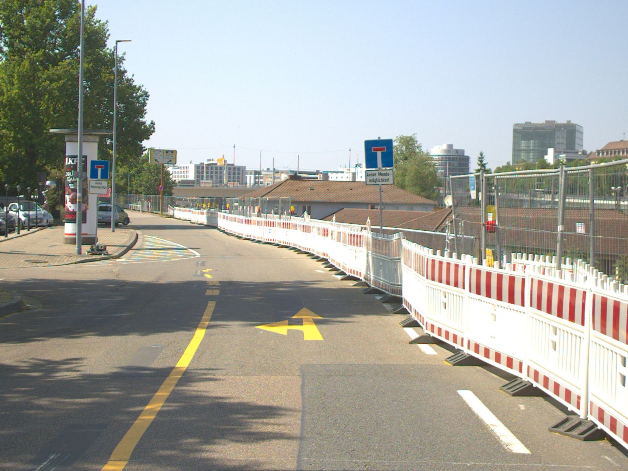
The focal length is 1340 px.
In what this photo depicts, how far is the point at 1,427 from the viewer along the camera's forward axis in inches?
382

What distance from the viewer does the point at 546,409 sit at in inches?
430

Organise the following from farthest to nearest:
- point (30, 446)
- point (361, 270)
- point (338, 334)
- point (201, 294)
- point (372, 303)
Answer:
point (361, 270), point (201, 294), point (372, 303), point (338, 334), point (30, 446)

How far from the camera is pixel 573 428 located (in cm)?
949

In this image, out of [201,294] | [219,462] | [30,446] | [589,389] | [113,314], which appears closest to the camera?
[219,462]

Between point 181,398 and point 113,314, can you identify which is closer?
point 181,398

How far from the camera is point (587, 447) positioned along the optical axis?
29.9 ft

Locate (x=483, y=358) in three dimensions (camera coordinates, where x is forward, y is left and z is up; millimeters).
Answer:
(13388, -1682, -1212)

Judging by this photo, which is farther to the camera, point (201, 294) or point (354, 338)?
point (201, 294)

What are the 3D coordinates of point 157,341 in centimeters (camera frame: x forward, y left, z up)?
(1639, 191, -128)

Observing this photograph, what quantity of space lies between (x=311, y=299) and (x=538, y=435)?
13355mm

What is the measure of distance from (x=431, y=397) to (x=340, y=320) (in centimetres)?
762

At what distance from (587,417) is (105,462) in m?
3.44

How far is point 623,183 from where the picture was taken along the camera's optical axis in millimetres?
10701

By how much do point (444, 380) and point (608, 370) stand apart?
11.6 ft

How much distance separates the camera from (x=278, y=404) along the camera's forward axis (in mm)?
10860

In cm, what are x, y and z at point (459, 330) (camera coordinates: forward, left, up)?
(1462, -158, -102)

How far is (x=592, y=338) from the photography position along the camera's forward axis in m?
9.58

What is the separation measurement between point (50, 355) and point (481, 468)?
782 cm

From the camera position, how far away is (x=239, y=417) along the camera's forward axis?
33.3 ft

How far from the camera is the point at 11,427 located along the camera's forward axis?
9.73m

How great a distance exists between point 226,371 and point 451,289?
3059 millimetres

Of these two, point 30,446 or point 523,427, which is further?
point 523,427
